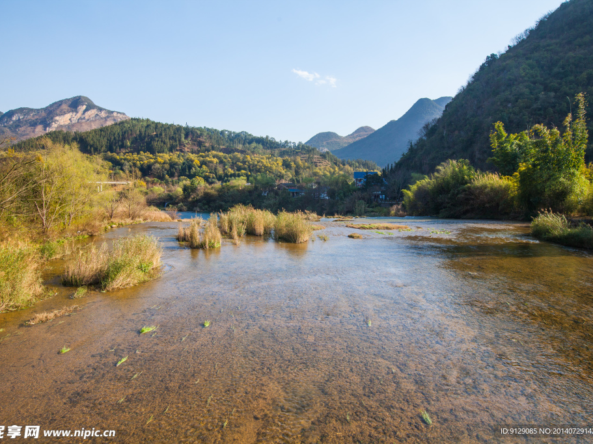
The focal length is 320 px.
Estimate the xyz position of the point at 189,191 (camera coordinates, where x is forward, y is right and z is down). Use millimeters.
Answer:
(73574, -24279, -6994)

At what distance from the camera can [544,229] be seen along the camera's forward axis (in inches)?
613

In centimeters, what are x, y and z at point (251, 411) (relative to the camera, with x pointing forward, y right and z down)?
(346, -48, 206)

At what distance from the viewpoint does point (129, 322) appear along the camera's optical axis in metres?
6.18

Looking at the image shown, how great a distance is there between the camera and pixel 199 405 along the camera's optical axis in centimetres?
359

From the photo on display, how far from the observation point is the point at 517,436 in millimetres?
2933

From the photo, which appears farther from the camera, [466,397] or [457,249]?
[457,249]

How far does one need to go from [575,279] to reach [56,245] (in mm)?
17739

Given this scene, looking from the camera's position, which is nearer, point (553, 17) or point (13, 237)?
point (13, 237)

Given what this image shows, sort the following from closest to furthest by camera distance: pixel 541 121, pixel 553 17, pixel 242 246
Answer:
pixel 242 246
pixel 541 121
pixel 553 17

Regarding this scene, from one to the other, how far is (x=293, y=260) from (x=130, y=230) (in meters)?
17.7

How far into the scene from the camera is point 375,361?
14.6 ft

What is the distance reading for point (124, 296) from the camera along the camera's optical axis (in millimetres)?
7887

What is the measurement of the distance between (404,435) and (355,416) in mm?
519

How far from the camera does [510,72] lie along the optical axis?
65.5m

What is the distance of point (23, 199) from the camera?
552 inches

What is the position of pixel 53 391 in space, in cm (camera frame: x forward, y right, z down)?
(392, -289, 203)

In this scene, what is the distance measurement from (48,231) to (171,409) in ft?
48.9

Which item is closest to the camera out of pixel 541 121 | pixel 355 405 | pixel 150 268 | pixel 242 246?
pixel 355 405

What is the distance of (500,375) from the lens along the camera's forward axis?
12.9ft

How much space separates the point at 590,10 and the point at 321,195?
226ft

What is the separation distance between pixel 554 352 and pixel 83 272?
411 inches

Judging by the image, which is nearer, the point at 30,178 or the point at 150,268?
the point at 150,268
